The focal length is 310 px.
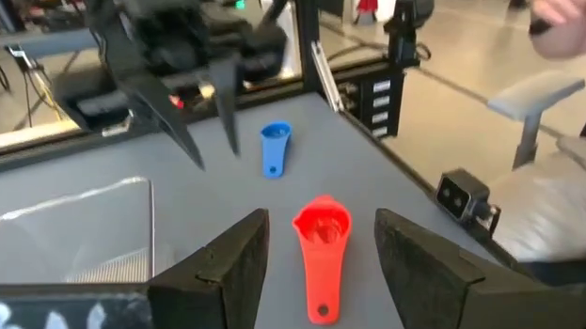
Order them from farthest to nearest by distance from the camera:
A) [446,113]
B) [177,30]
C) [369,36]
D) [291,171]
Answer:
[369,36] → [446,113] → [291,171] → [177,30]

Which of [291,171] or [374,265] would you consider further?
[291,171]

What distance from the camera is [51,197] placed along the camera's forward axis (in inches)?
18.60

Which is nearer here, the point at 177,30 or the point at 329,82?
the point at 177,30

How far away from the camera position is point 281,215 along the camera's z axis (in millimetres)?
395

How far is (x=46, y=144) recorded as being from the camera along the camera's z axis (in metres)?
0.591

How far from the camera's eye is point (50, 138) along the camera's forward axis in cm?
60.4

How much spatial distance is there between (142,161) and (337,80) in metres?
0.441

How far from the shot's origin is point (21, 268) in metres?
0.294

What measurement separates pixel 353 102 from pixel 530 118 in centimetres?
51.0

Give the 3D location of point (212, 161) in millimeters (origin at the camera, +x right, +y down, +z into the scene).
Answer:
(-135, -5, 510)

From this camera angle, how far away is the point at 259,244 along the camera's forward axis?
3.45 inches

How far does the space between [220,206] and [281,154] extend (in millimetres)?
122

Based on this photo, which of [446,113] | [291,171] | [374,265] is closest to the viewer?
[374,265]

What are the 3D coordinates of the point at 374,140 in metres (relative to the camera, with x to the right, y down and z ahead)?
(0.136, -0.040, 0.508)

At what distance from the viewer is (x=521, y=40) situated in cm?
320.1

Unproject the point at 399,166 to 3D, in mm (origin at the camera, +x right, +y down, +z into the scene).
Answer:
(156, 3, 447)

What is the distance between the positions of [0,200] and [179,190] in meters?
0.294

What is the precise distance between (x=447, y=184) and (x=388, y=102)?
458 millimetres

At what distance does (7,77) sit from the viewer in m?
3.691

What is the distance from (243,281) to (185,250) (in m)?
0.324

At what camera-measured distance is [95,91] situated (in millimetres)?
228

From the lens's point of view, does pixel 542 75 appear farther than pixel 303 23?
Yes
